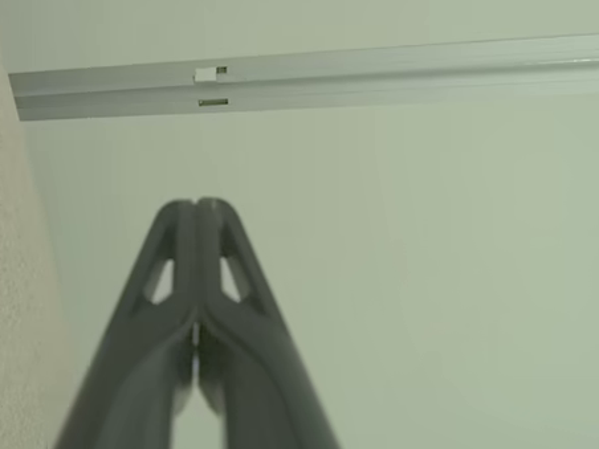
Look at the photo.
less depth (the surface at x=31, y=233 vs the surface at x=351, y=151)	the surface at x=31, y=233
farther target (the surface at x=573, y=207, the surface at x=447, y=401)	the surface at x=447, y=401
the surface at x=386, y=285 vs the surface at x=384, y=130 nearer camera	the surface at x=384, y=130
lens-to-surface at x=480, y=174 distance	80.2cm
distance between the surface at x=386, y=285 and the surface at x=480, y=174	18.3cm
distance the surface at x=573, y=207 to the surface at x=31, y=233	66.5cm
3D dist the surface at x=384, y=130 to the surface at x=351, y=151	4.3cm
